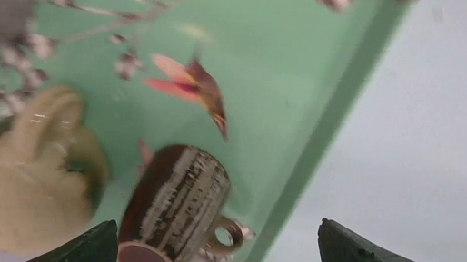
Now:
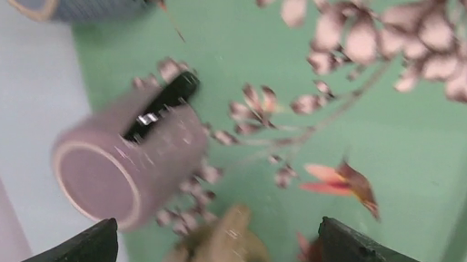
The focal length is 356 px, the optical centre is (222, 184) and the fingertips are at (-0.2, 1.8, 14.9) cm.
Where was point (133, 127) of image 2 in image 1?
out of view
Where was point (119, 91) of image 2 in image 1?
out of view
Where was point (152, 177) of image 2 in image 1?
out of view
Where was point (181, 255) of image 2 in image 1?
out of view
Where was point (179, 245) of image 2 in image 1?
out of view
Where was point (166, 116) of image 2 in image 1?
out of view
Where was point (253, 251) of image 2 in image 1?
[81, 150]
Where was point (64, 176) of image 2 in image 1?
out of view
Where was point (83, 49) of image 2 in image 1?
out of view
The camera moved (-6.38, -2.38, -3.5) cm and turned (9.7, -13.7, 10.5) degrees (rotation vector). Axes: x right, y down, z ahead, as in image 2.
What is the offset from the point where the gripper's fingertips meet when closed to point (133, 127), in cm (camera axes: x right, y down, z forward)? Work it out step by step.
Match in image 1: out of view, so can't triangulate
Depth ~ 22.3 cm
Right of the camera = (x - centre x) * depth / focal length = (133 - 222) * 22.3 / 356 = -5.6 cm
Down from the camera = (y - centre y) * depth / focal length = (127 - 184) * 22.3 / 356 = -3.6 cm
From the fingertips = (right, down, depth) - fingertips = (-5.6, -3.6, 22.3) - (-0.2, 1.8, 14.9) = (-5.4, -5.4, 7.4) cm
Would the fingertips close on that exact spot? no
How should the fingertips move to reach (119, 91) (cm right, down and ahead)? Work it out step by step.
Match in image 1: out of view, so can't triangulate
Depth ~ 29.8 cm
Right of the camera = (x - centre x) * depth / focal length = (119 - 222) * 29.8 / 356 = -8.6 cm
Down from the camera = (y - centre y) * depth / focal length = (91 - 184) * 29.8 / 356 = -7.8 cm
From the fingertips = (right, down, depth) - fingertips = (-8.6, -7.8, 29.8) - (-0.2, 1.8, 14.9) = (-8.4, -9.6, 14.9) cm
Would the fingertips close on that exact spot? no
